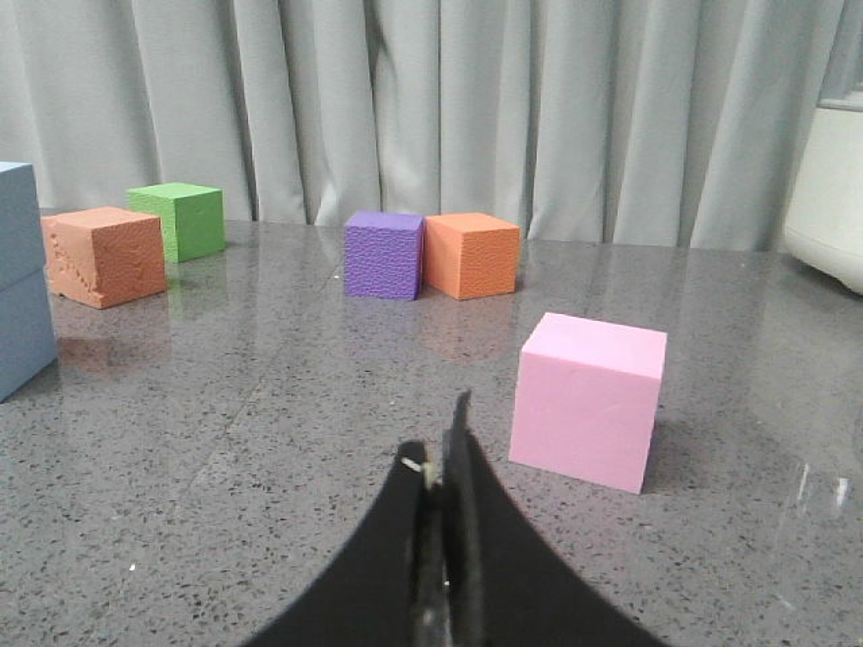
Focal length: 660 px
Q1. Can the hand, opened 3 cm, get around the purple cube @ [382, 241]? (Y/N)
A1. N

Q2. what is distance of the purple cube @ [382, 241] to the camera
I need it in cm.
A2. 53.3 cm from the camera.

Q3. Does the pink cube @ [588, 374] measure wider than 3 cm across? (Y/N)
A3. Y

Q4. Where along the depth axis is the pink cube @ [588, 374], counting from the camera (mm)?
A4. Its depth is about 296 mm.

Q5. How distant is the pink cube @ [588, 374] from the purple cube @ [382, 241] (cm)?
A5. Roughly 27.3 cm.

